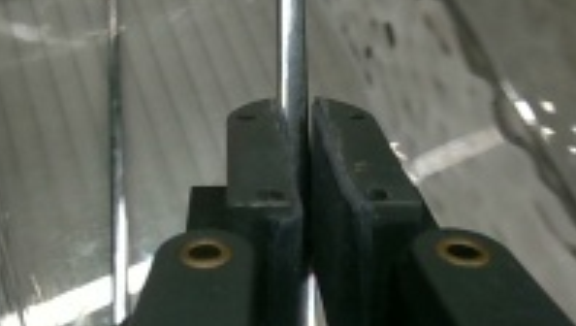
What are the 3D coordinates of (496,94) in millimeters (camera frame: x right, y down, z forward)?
(62, -21, 191)

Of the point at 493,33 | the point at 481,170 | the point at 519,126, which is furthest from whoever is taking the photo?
the point at 493,33

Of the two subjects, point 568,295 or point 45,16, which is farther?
point 45,16

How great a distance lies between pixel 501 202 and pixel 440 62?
0.049 m

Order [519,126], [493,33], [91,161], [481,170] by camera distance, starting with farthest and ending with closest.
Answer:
[493,33], [91,161], [481,170], [519,126]

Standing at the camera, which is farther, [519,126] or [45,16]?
[45,16]

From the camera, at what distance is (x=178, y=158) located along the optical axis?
0.778 ft

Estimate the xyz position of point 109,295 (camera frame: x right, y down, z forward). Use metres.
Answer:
(-0.061, 0.045, 0.215)

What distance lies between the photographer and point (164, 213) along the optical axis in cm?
22.8

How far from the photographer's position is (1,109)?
23.2cm

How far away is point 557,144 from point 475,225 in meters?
0.061

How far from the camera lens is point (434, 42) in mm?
209

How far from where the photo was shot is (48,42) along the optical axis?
9.69 inches

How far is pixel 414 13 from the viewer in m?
0.215

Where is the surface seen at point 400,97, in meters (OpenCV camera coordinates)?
(0.042, -0.025, 0.241)

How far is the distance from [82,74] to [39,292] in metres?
0.085

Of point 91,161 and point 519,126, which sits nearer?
point 519,126

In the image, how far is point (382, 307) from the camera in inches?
3.00

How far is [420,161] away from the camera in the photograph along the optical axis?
9.53 inches

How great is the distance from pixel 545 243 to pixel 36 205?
167 millimetres

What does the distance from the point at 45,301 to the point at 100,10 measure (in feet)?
0.391

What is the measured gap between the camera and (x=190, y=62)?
253mm
